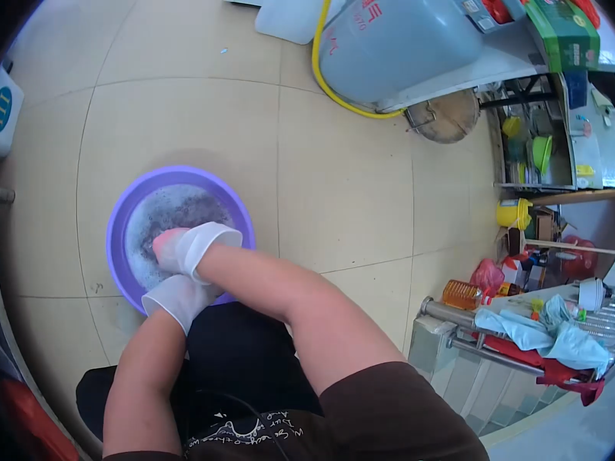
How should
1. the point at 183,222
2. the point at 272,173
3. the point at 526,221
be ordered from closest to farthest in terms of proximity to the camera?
the point at 183,222, the point at 272,173, the point at 526,221

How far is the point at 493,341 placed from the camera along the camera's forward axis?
0.70 meters

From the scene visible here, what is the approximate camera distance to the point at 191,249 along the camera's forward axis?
0.31 metres

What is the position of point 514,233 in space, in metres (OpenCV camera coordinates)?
(1.736, 0.015, 1.419)

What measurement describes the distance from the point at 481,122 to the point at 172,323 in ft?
6.85

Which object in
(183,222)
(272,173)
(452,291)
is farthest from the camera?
(452,291)

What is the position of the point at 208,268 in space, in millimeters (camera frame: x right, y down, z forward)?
(-135, 51, 300)

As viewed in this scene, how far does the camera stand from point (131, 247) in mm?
437

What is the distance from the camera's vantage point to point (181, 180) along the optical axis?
483 mm

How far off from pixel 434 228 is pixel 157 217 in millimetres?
1120

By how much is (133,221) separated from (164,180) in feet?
0.40

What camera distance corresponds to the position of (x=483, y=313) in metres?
0.70

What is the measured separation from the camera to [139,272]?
0.44 metres

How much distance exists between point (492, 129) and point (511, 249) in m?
1.05

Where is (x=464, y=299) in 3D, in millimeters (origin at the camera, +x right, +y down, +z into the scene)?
(828, 365, 1010)

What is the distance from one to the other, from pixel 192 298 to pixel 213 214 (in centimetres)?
25.3

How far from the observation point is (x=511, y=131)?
4.552 ft

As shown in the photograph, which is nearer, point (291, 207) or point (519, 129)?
point (291, 207)

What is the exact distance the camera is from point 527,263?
1616 mm

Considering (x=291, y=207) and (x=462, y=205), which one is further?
(x=462, y=205)

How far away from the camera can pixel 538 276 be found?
5.296ft

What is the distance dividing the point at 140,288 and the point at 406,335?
1.10 m

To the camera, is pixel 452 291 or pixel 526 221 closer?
pixel 452 291
